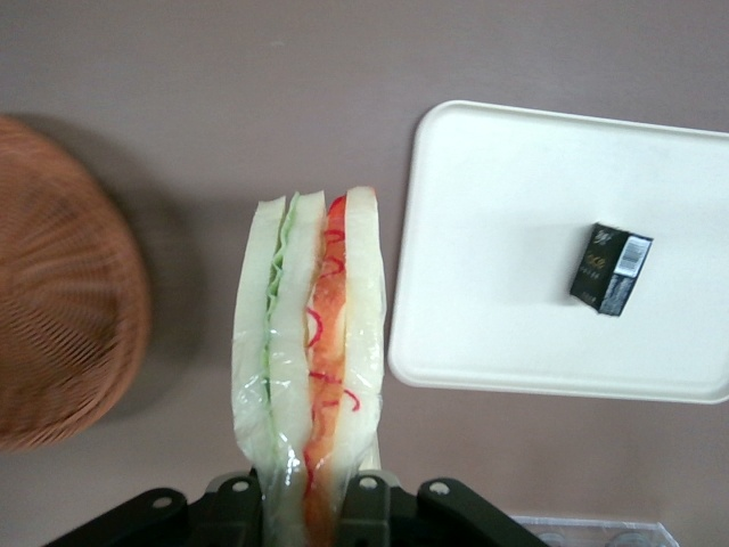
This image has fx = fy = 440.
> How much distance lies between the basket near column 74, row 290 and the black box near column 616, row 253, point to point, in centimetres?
About 46.7 cm apart.
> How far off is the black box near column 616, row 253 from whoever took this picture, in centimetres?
36.4 cm.
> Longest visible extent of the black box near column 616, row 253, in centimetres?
Approximately 6.8 cm.
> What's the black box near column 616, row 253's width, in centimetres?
Around 4.9 cm, I'd say.
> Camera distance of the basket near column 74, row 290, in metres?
Estimated at 0.389 m.
